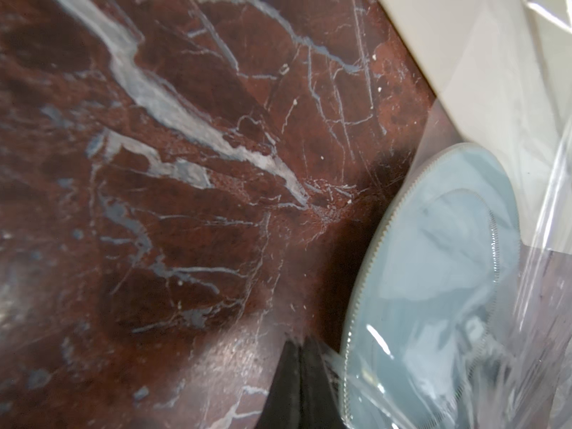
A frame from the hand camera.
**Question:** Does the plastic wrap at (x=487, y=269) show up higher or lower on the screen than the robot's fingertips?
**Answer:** higher

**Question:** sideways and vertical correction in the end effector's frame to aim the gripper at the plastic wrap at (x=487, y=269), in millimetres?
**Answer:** right: 164 mm / down: 49 mm

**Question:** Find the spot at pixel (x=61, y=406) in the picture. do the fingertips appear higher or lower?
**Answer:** higher

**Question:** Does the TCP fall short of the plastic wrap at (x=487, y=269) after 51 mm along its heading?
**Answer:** yes

